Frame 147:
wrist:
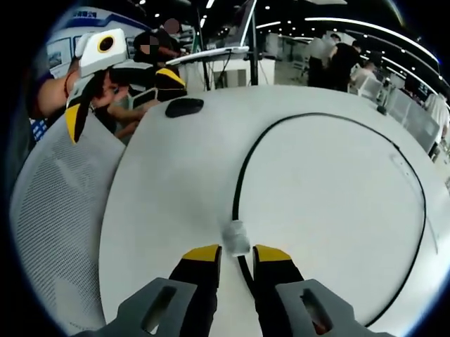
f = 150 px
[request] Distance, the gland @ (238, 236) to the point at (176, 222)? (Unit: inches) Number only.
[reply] 3.0
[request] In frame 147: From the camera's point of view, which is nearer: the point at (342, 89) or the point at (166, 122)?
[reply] point at (166, 122)
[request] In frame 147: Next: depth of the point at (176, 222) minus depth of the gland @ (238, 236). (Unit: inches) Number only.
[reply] 1.5
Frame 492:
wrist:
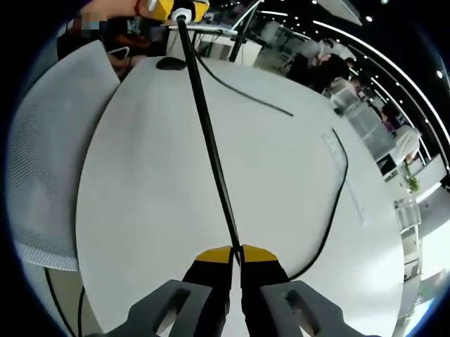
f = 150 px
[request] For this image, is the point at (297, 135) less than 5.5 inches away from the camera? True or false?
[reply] false
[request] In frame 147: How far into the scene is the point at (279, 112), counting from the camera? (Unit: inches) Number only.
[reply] 12.1
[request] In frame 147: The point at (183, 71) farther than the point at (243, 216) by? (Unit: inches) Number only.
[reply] 43.1
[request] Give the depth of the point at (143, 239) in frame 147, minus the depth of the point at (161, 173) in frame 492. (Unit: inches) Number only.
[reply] -2.0
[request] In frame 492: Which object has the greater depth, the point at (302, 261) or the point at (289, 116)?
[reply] point at (289, 116)
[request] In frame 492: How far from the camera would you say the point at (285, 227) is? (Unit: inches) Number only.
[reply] 8.0
